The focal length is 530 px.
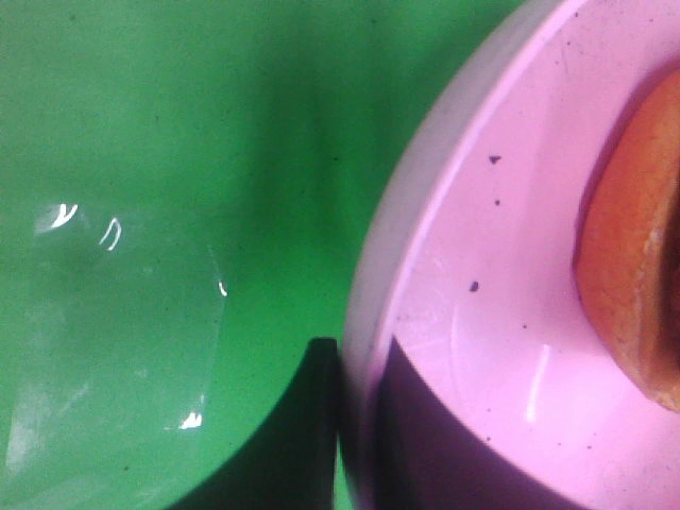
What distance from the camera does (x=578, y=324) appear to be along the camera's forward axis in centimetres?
14.9

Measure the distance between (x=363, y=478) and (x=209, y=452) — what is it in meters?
0.14

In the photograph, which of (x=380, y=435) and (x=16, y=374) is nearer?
(x=380, y=435)

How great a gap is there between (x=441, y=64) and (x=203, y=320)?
12.6cm

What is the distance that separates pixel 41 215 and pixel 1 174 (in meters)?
0.01

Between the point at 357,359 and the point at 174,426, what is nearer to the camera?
the point at 357,359

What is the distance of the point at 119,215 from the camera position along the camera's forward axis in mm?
167

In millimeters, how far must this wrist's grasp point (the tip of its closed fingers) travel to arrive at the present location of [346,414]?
21

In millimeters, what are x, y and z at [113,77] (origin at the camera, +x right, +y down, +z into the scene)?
(-66, -46, 156)

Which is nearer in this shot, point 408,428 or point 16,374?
point 408,428

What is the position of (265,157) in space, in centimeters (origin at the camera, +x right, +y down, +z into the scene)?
(-2.6, -2.6, 18.0)

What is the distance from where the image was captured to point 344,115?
18.6 cm

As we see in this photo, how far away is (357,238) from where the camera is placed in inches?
7.96

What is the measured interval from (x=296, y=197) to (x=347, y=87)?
4.2 centimetres

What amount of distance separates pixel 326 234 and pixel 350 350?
0.316ft

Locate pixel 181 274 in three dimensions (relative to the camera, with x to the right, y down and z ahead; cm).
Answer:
(-5.4, 1.3, 18.0)

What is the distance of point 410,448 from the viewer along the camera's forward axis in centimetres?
7.5

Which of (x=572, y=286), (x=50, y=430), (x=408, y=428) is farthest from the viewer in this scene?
(x=50, y=430)

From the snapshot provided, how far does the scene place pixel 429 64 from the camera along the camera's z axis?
7.61 inches

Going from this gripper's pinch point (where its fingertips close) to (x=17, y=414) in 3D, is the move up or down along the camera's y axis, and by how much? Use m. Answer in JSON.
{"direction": "down", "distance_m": 0.027}

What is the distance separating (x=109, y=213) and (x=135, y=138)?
0.03 meters

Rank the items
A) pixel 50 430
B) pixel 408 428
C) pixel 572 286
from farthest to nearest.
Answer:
pixel 50 430, pixel 572 286, pixel 408 428

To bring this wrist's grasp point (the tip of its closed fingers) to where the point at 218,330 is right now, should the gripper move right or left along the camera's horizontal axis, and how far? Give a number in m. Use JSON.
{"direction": "left", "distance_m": 0.044}

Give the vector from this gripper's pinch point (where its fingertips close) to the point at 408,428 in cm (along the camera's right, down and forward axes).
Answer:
(1.0, -0.2, -4.0)

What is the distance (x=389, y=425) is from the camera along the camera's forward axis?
8.2 centimetres

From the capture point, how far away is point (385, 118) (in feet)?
0.63

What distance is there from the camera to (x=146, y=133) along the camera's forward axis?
0.16 meters
